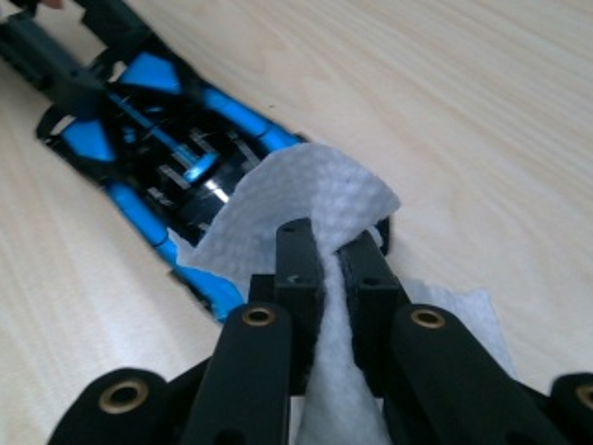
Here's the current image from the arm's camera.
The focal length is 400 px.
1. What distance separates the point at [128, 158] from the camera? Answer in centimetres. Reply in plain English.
Roughly 15.7 centimeters from the viewpoint.
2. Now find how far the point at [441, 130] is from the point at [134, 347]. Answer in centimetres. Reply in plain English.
Straight line: 16.1 centimeters.
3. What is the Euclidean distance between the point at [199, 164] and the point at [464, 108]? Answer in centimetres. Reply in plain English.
They're about 13.0 centimeters apart.
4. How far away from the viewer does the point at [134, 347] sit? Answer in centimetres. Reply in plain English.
Looks like 14.2 centimeters.
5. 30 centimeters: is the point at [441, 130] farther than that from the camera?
No.
